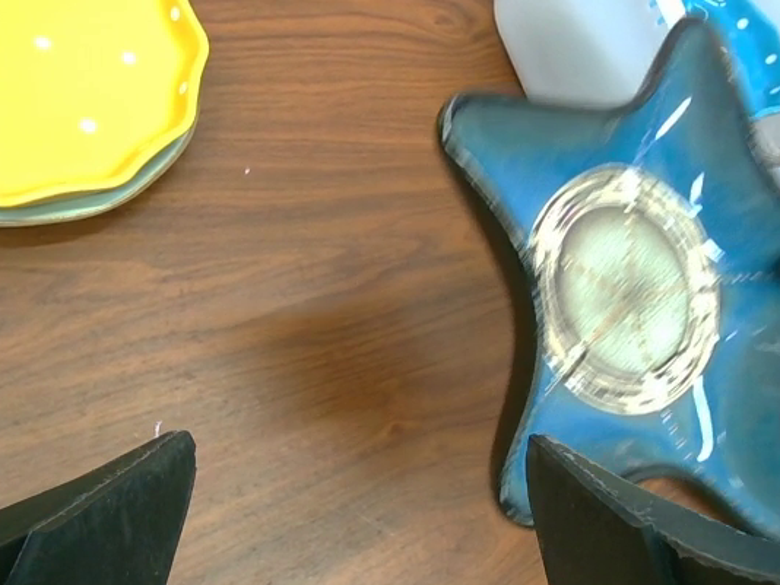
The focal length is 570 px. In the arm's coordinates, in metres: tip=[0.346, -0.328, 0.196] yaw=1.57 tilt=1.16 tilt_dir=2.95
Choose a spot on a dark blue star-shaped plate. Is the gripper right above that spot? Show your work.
Dark blue star-shaped plate: pixel (652, 232)
Going straight down, the gripper lands at: (233, 484)
Gap right in the picture ≈ 0.137 m
Gap up in the picture ≈ 0.099 m
Picture right, in the arm's axes = (cos(yaw), sin(yaw)) = (cos(1.57), sin(1.57)) = (0.001, 1.000)
Picture up, in the arm's axes = (-sin(yaw), cos(yaw)) = (-1.000, 0.001)
Move = gap right × picture right + gap up × picture up = 0.137 × (0.001, 1.000) + 0.099 × (-1.000, 0.001) = (-0.099, 0.137) m
Goal = tip + move = (0.346, -0.328) + (-0.099, 0.137) = (0.247, -0.191) m
Length of the move = √((-0.099)² + 0.137²) = 0.169 m
Lined up (within 0.02 m)? 0.169 ≥ 0.02, so no
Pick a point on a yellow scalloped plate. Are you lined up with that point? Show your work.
Yellow scalloped plate: pixel (48, 98)
Going straight down, the gripper lands at: (233, 484)
Gap right in the picture ≈ -0.111 m
Gap up in the picture ≈ 0.184 m
Picture right, in the arm's axes = (cos(yaw), sin(yaw)) = (cos(1.57), sin(1.57)) = (0.001, 1.000)
Picture up, in the arm's axes = (-sin(yaw), cos(yaw)) = (-1.000, 0.001)
Move = gap right × picture right + gap up × picture up = -0.111 × (0.001, 1.000) + 0.184 × (-1.000, 0.001) = (-0.184, -0.111) m
Goal = tip + move = (0.346, -0.328) + (-0.184, -0.111) = (0.162, -0.439) m
Length of the move = √((-0.184)² + (-0.111)²) = 0.215 m
Lined up (within 0.02 m)? 0.215 ≥ 0.02, so no
